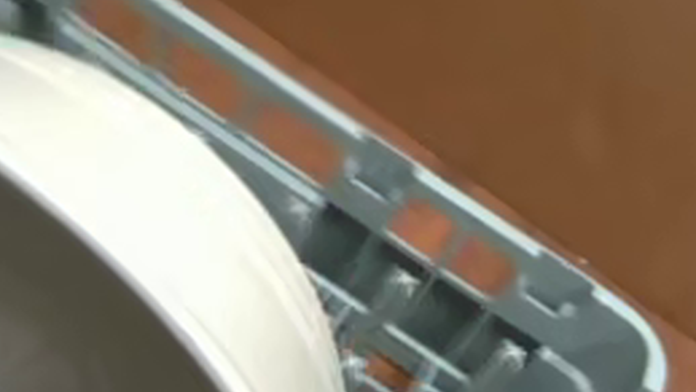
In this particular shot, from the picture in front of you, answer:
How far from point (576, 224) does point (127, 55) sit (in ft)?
0.968

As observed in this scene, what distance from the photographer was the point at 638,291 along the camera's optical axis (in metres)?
0.553

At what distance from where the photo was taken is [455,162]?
1.876 ft

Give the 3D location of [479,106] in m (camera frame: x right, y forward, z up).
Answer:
(0.083, 0.547, 0.057)

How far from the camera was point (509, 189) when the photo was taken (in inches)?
22.18

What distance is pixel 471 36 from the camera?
53.1cm

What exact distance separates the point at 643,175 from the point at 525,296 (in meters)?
0.167

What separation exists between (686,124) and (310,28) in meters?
0.243

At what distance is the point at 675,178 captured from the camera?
511 mm

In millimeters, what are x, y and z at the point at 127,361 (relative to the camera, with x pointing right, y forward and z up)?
(-31, 122, -23)

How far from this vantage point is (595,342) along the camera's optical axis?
1.271 feet

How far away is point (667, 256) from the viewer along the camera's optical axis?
53.4 cm

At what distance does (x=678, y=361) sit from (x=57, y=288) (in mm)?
489

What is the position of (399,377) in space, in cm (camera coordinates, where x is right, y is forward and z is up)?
(2.4, 41.4, -8.6)

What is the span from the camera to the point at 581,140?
0.527m

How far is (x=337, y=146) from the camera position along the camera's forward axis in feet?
1.318
